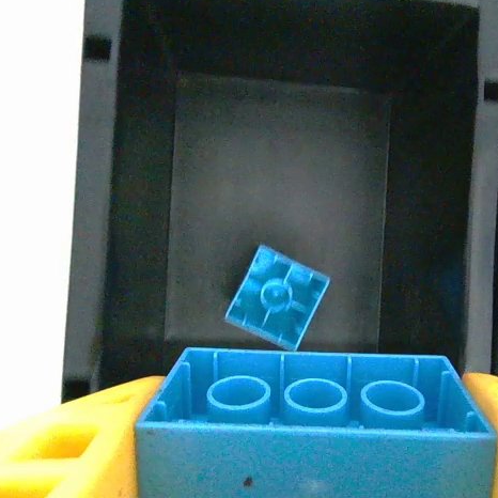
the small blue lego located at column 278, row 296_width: 1.3 inches
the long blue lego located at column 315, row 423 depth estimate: 3.2 inches
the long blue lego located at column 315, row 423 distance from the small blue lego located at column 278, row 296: 3.7 inches
